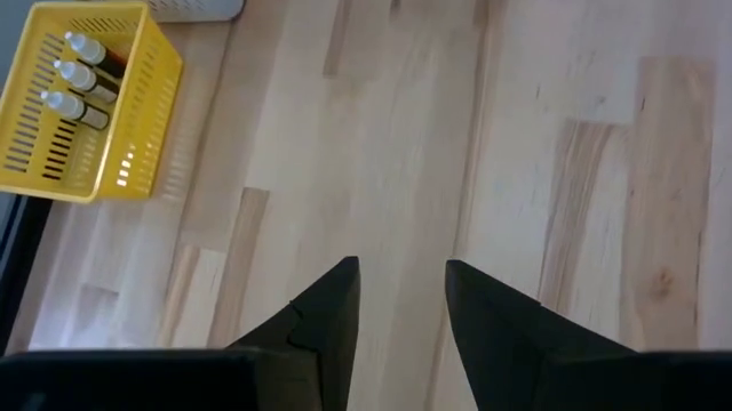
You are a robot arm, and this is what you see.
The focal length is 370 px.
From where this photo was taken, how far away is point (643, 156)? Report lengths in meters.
roughly 0.229 meters

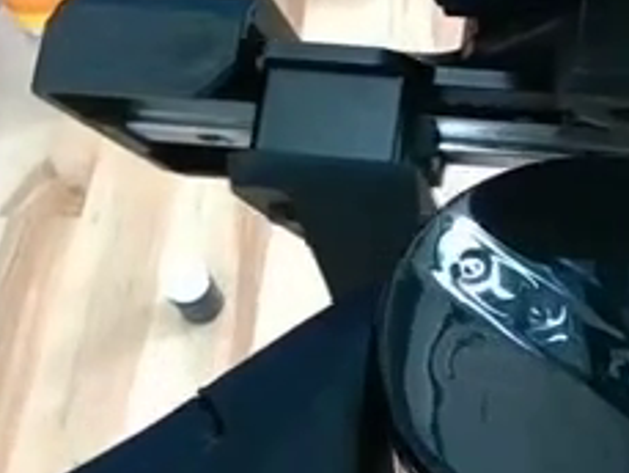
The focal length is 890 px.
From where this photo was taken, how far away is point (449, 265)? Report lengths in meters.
roughly 0.091 meters

